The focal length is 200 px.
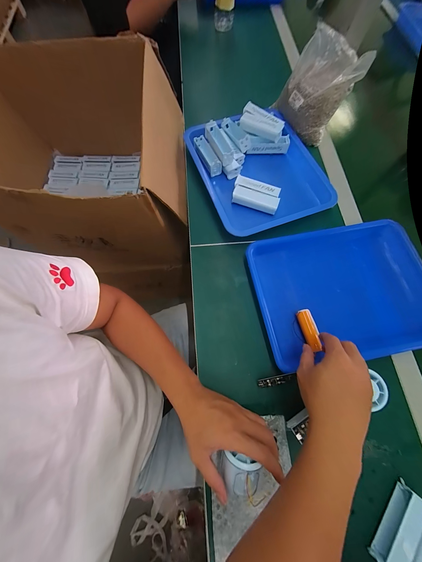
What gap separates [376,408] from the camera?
11.23 inches

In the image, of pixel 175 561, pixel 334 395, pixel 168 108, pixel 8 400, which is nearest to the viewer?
pixel 8 400

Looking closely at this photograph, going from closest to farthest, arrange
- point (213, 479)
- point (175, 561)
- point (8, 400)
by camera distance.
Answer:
point (8, 400) → point (213, 479) → point (175, 561)

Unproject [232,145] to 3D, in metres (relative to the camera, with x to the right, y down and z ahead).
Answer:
(0.056, -0.345, 0.512)

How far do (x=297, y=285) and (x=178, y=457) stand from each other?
1.525ft

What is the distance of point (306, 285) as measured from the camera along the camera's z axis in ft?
1.54

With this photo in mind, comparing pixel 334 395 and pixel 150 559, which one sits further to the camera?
pixel 150 559

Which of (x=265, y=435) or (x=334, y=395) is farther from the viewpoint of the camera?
(x=265, y=435)

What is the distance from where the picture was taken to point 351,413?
0.22m

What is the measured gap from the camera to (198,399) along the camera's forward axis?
29.3cm

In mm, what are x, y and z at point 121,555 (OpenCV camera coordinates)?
(-346, 1072, 785)

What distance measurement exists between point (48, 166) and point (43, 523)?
93.5cm

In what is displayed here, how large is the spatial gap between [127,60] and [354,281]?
73.3cm

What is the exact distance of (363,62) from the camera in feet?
1.34

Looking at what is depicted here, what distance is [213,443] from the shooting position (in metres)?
0.26

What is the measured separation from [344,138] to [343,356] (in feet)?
6.06

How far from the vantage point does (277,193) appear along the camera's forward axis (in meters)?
0.45

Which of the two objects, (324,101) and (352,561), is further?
(324,101)

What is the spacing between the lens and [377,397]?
28.8cm

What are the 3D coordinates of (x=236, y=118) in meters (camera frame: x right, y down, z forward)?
(0.065, -0.405, 0.500)

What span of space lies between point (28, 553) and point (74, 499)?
56mm

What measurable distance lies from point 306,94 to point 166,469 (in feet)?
2.88

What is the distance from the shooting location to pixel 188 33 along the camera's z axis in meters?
0.75
